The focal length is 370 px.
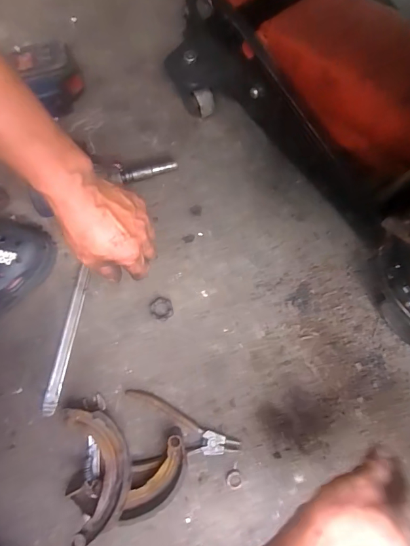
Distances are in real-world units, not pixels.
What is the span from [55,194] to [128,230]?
0.073 meters

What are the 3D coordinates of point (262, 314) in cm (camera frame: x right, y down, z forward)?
(8.2, 5.6, 52.1)

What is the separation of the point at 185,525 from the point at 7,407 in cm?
26.9

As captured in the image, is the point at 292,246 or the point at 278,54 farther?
the point at 292,246

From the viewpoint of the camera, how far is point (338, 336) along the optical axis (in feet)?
1.698

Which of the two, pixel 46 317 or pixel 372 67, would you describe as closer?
pixel 372 67

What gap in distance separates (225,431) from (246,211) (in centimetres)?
30.1

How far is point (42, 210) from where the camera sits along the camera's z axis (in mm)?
506

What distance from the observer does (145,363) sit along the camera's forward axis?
51.6cm

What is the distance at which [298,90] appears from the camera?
1.352 feet

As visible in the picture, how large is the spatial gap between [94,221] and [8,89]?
12.3 centimetres

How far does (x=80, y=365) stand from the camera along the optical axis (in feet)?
1.669

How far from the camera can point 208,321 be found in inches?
20.59

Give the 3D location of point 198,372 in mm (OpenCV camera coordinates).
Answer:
(-7, 131, 513)

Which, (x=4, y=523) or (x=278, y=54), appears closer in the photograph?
(x=278, y=54)

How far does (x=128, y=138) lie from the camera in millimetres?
563

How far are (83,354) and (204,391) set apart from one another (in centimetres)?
16.9

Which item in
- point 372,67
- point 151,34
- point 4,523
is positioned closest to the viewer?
point 372,67

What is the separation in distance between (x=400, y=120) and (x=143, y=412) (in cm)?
46.8

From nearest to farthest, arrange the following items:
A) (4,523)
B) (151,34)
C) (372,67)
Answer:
(372,67) → (4,523) → (151,34)

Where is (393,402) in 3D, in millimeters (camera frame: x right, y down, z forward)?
(254, 171, 506)

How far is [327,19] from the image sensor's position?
0.406 m

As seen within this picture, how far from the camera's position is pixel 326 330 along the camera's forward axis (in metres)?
0.517
